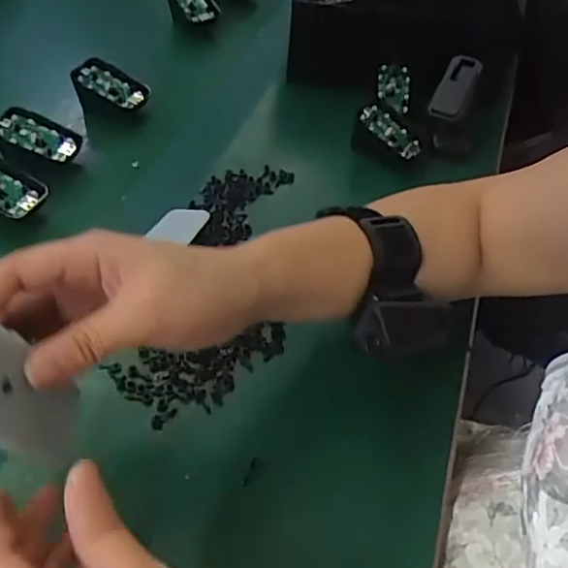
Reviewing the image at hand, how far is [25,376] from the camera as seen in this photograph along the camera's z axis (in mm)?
249

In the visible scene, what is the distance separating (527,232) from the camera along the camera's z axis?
359mm

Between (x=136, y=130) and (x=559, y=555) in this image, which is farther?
(x=136, y=130)

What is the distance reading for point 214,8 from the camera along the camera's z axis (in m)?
0.695

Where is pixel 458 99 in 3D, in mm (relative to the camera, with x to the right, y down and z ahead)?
(160, -168, 549)

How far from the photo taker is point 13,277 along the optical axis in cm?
25.7

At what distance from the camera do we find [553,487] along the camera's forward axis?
0.247 meters

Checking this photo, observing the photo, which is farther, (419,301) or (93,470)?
(419,301)

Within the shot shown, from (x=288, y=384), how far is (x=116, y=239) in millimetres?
173

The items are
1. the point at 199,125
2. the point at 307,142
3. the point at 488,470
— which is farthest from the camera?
the point at 199,125

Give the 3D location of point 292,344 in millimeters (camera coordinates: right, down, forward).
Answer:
(6, 42, 418)

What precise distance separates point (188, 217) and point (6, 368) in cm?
25.2

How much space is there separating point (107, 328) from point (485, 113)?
1.527 ft

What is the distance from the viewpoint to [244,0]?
0.744m

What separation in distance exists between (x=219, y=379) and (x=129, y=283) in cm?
14.2

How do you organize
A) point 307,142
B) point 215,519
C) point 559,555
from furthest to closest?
1. point 307,142
2. point 215,519
3. point 559,555

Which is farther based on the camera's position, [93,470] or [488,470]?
[488,470]

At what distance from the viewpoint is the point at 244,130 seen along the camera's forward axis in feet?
1.876

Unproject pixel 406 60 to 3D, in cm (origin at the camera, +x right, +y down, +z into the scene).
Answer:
(12.2, -22.1, 59.6)

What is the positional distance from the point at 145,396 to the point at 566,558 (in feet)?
0.822

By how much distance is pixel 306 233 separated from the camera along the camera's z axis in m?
0.334

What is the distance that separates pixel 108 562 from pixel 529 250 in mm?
282

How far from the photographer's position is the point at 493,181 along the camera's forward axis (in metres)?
0.388
